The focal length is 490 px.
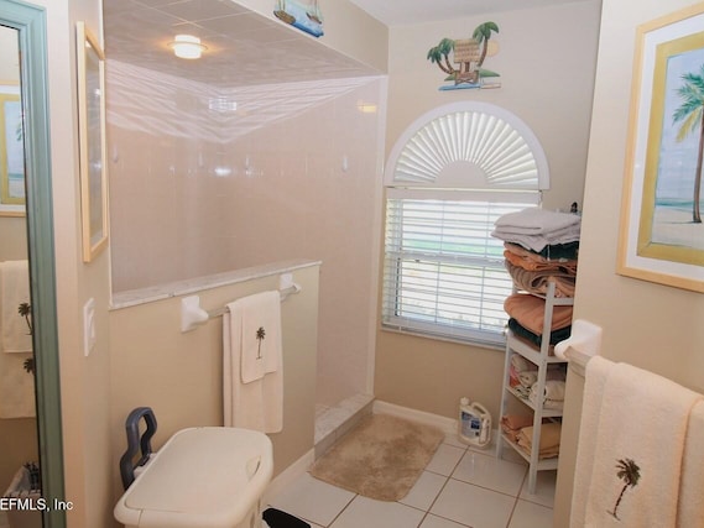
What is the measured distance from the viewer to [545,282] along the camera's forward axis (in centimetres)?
239

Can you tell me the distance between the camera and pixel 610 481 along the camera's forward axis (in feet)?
3.96

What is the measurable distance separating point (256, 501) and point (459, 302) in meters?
1.90

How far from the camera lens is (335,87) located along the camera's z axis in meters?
3.18

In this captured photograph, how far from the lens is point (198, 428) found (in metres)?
1.68

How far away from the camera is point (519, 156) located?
2.75 m

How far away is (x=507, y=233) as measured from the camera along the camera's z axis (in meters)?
2.45

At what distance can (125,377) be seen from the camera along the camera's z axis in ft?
5.03

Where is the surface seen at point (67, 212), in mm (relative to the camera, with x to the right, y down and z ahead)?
(-624, -114, 1054)

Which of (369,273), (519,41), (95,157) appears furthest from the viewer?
(369,273)

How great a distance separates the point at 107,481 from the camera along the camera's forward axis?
1.43 metres

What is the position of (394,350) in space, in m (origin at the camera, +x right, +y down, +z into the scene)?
(0.28, 0.57, 3.24)

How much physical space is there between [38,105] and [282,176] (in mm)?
2499

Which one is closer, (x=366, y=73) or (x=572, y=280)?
(x=572, y=280)

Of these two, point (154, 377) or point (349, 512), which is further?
point (349, 512)

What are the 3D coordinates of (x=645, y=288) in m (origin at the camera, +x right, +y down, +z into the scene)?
(0.77, 0.06, 1.31)

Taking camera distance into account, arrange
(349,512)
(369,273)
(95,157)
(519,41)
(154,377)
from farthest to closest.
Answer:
(369,273) → (519,41) → (349,512) → (154,377) → (95,157)

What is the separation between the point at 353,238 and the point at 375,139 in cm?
65

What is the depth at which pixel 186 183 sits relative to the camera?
337 centimetres

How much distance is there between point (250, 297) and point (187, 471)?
726 mm

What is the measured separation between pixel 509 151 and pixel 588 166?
4.47 feet

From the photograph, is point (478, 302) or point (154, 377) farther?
point (478, 302)

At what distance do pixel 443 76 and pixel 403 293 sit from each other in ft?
4.40
